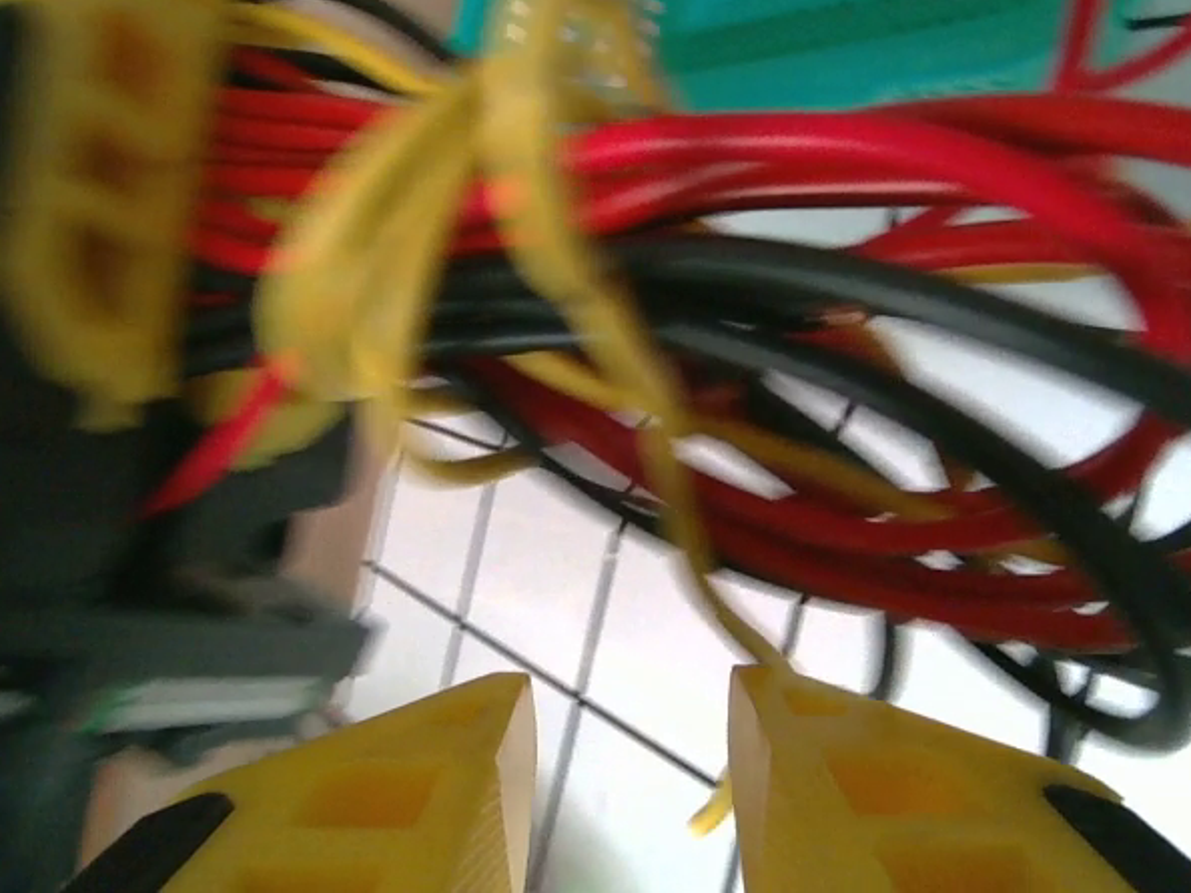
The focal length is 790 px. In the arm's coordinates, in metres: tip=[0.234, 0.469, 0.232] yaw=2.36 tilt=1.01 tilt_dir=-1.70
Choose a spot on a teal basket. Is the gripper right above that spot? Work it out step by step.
Teal basket: at (760, 19)
Spot straight below the gripper: (1109, 659)
Gap right in the image ≈ -0.085 m
Gap up in the image ≈ 0.272 m
Image right, in the arm's axes = (cos(yaw), sin(yaw)) = (cos(2.36), sin(2.36)) = (-0.710, 0.704)
Image up, in the arm's axes = (-sin(yaw), cos(yaw)) = (-0.704, -0.710)
Move = gap right * image right + gap up * image up = -0.085 * (-0.710, 0.704) + 0.272 * (-0.704, -0.710) = (-0.131, -0.253) m
Target = tip + move = (0.234, 0.469) + (-0.131, -0.253) = (0.103, 0.216) m
Distance to move = sqrt((-0.131)^2 + (-0.253)^2) = 0.285 m
Lined up (within 0.02 m)? 0.285 >= 0.02, so no
